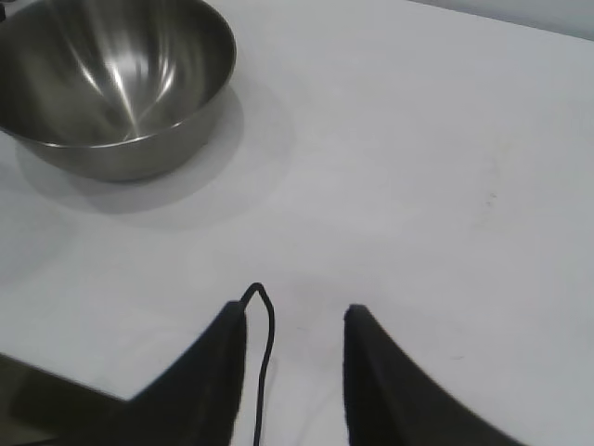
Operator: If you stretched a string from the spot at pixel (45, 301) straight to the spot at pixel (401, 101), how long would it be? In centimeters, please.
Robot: The segment joining the spot at pixel (45, 301) and the spot at pixel (401, 101) has a length of 34.6 cm.
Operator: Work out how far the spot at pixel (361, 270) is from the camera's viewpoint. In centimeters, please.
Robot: From the look of it, the spot at pixel (361, 270) is 35.0 cm from the camera.
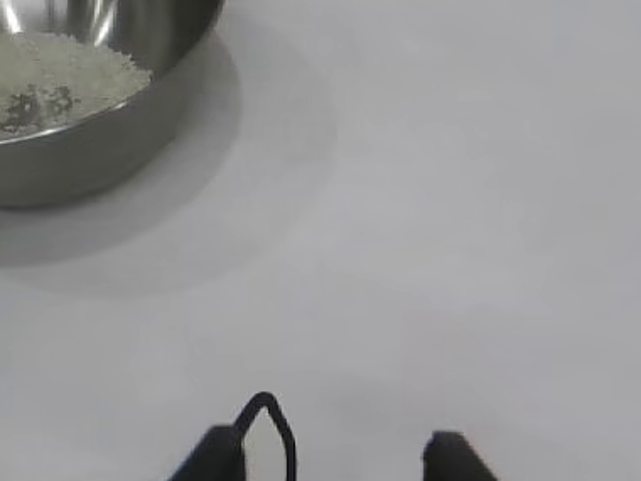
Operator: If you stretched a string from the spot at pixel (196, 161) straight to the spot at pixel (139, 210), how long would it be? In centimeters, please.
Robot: The segment joining the spot at pixel (196, 161) and the spot at pixel (139, 210) has a length of 3.7 cm.
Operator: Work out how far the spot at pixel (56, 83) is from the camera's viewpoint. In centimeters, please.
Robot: From the look of it, the spot at pixel (56, 83) is 40.6 cm from the camera.
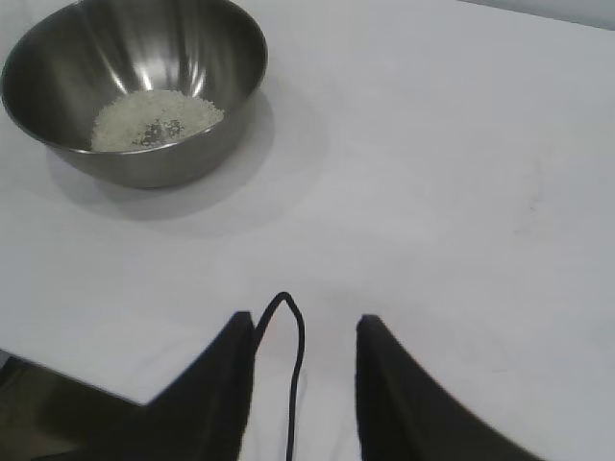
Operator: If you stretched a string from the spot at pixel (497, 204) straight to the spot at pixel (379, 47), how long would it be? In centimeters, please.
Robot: The segment joining the spot at pixel (497, 204) and the spot at pixel (379, 47) has a length of 21.3 cm.
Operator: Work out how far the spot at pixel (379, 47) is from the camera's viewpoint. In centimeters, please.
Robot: From the look of it, the spot at pixel (379, 47) is 50.2 cm from the camera.
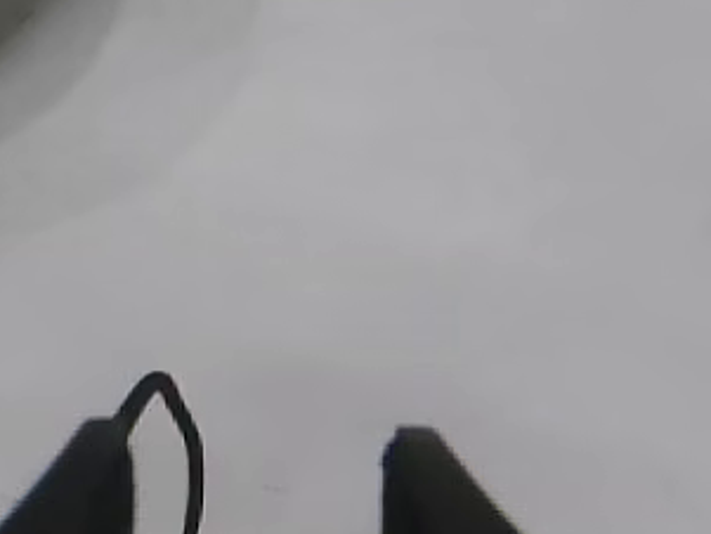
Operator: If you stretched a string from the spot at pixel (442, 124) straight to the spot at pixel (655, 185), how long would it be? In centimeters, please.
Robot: The segment joining the spot at pixel (442, 124) and the spot at pixel (655, 185) has a length of 6.6 cm.
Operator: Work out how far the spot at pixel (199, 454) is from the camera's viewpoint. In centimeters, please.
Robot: From the look of it, the spot at pixel (199, 454) is 31.1 cm from the camera.
